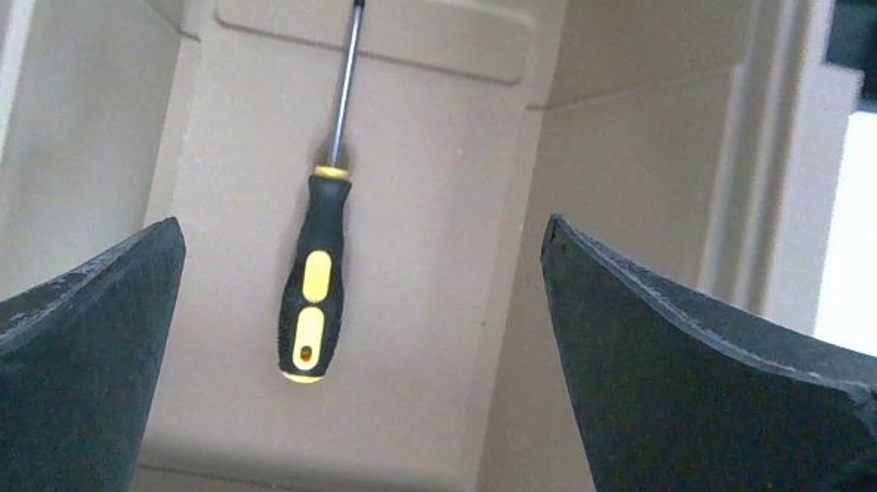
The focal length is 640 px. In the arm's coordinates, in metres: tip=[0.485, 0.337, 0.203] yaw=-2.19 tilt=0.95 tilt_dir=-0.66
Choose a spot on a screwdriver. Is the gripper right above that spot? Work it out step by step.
Screwdriver: pixel (312, 302)
Spot straight below the gripper: (341, 214)
Error right in the image ≈ -0.014 m
Error up in the image ≈ -0.041 m
Image right, in the arm's axes = (cos(yaw), sin(yaw)) = (cos(-2.19), sin(-2.19)) = (-0.580, -0.814)
Image up, in the arm's axes = (-sin(yaw), cos(yaw)) = (0.814, -0.580)
Move = error right × image right + error up × image up = -0.014 × (-0.580, -0.814) + (-0.041) × (0.814, -0.580) = (-0.025, 0.035) m
Target = tip + move = (0.485, 0.337) + (-0.025, 0.035) = (0.460, 0.372) m
Distance to move = √((-0.025)² + 0.035²) = 0.043 m
Lined up (within 0.02 m)? 0.043 ≥ 0.02, so no
